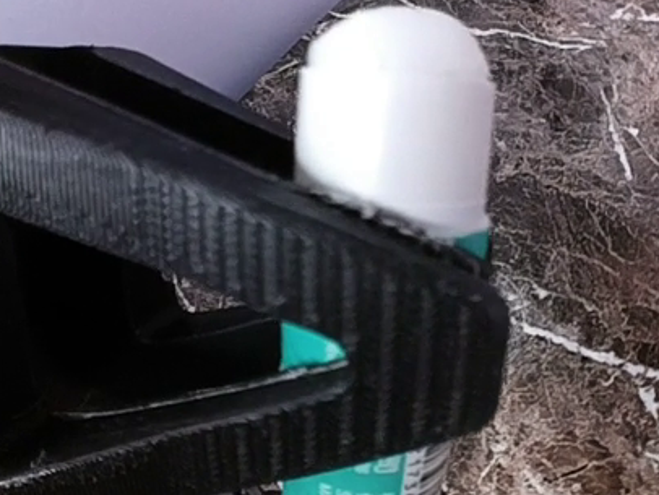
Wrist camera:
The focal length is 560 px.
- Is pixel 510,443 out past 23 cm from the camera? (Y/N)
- Y
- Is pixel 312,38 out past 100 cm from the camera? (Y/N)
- N
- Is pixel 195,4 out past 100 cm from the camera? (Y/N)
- N
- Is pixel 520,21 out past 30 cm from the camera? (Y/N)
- Y
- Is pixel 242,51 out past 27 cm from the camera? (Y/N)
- Y
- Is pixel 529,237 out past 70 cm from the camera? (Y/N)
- N
